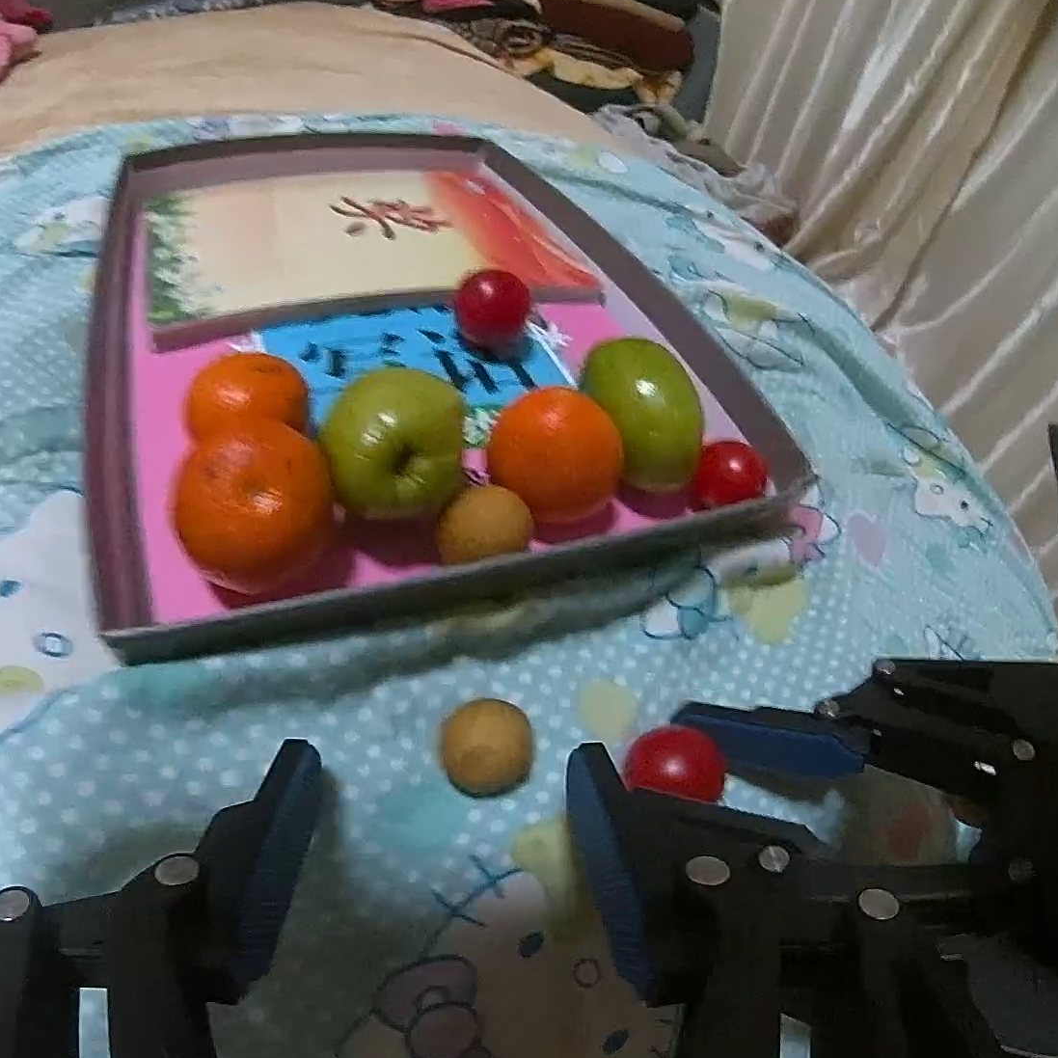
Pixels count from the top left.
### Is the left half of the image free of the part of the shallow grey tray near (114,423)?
No.

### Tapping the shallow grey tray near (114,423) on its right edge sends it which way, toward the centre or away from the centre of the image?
Away from the centre.

